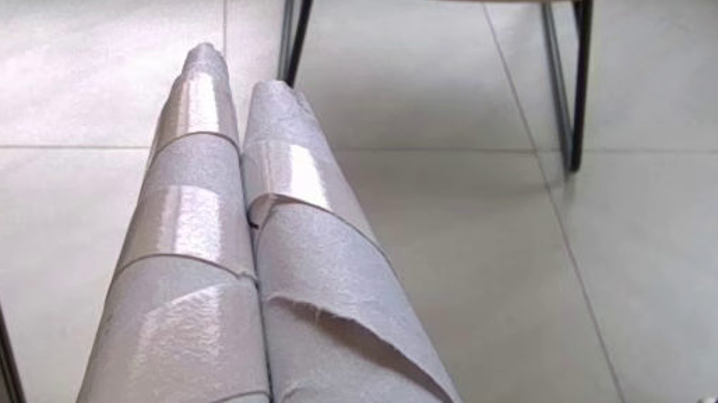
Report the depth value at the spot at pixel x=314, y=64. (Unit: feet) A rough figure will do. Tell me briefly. Estimated at 6 feet.
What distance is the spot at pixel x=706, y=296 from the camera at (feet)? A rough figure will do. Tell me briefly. Looks like 5 feet.
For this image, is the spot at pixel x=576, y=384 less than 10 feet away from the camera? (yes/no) yes
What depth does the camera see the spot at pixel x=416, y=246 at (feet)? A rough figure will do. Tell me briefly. 5 feet.
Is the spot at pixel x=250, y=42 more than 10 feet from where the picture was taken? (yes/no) no
